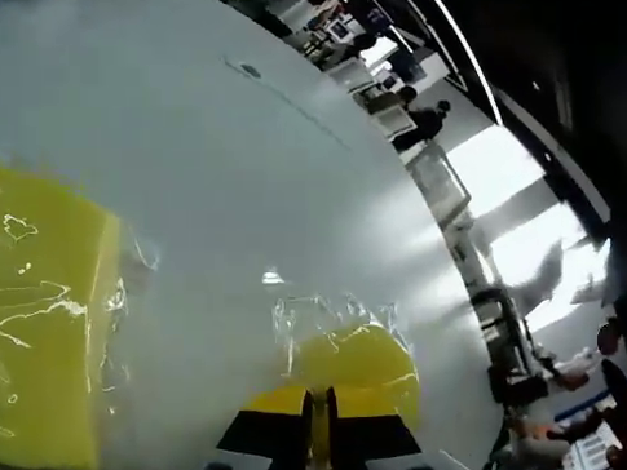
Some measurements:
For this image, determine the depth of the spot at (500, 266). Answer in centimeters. The spot at (500, 266) sits about 356.0 cm away.
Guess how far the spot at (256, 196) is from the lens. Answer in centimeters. It's 20.3 cm away.
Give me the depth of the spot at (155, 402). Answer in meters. The depth is 0.080 m.
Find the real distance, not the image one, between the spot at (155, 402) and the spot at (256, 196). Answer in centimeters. Somewhere around 15.6 cm.
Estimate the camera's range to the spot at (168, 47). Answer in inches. Close to 8.9 in.
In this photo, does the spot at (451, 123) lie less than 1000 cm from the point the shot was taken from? yes
